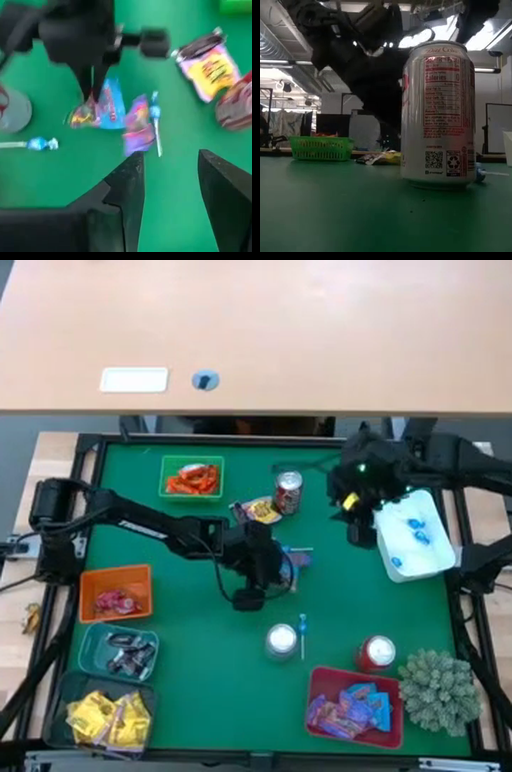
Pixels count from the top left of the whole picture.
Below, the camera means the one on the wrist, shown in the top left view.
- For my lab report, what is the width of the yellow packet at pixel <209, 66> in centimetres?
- 7.9 cm
